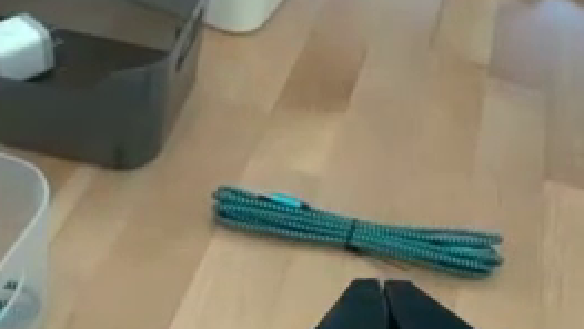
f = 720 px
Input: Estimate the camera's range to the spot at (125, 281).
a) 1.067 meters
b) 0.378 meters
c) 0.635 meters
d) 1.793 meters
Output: b
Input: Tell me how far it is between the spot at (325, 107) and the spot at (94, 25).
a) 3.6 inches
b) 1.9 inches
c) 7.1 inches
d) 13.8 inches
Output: c
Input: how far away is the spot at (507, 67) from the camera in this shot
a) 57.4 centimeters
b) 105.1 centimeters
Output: a
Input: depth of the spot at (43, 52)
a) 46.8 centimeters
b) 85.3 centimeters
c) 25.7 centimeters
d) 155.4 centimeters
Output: a
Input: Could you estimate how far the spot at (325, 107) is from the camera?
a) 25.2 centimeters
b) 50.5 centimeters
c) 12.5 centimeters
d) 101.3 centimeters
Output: b
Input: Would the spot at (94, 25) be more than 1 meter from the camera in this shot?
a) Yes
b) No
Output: b
